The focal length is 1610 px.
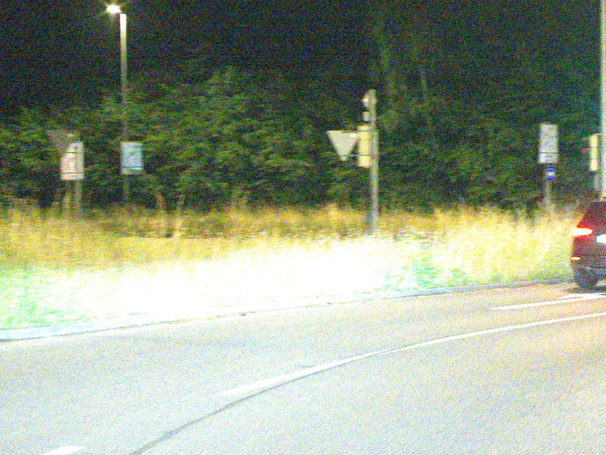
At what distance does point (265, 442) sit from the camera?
1034 centimetres

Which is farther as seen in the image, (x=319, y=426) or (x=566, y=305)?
(x=566, y=305)

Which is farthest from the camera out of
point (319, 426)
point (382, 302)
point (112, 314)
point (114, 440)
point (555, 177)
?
point (555, 177)

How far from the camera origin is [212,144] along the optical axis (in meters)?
76.2

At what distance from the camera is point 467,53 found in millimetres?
70223

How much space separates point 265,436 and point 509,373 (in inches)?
180

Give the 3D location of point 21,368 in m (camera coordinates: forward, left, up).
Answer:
(13.81, 2.41, -1.20)

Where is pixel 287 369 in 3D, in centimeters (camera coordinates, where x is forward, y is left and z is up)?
(1441, 14, -126)

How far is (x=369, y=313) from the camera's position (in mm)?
20901

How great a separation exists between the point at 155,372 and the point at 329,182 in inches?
2334

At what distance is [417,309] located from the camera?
70.8 ft

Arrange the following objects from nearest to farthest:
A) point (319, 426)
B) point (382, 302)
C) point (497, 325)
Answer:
point (319, 426), point (497, 325), point (382, 302)

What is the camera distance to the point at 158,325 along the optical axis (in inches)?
711

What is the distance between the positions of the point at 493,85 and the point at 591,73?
6.06m

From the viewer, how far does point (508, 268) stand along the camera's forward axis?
26.6m

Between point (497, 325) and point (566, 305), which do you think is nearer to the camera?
point (497, 325)

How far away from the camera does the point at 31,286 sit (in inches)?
655

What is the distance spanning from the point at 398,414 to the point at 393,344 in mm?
5334

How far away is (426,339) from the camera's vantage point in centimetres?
1772

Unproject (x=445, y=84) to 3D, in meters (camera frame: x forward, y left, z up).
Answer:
(69.60, -6.15, 6.12)

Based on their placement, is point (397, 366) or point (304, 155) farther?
point (304, 155)

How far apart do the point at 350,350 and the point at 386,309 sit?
5.31m

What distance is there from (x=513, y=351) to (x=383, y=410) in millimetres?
4826
